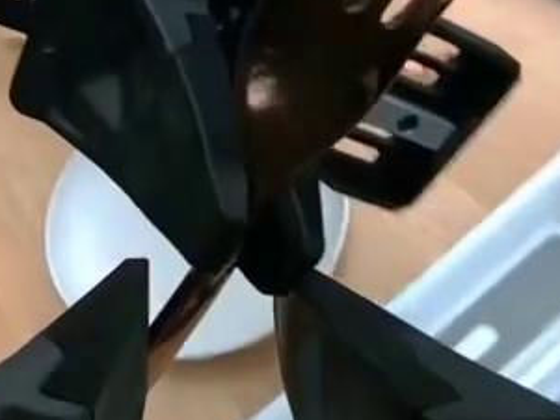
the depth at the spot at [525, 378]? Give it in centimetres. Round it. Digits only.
30
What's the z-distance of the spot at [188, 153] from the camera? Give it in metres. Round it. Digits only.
0.09
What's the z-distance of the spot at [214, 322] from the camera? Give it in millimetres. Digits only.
360
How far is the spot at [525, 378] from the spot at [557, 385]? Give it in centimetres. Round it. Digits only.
3
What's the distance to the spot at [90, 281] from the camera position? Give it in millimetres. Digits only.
377
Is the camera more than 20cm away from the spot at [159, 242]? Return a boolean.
True
